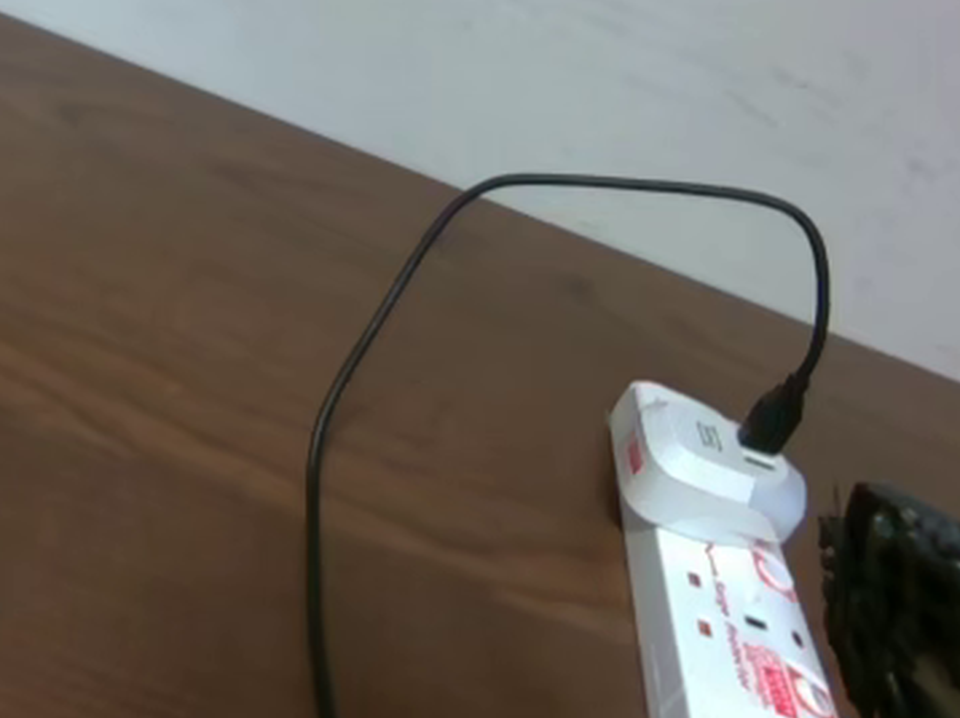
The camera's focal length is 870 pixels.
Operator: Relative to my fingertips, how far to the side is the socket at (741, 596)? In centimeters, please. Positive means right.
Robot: 13.7
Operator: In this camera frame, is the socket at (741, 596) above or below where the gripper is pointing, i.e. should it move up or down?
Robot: down
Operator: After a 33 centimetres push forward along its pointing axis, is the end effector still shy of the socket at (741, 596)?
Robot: no
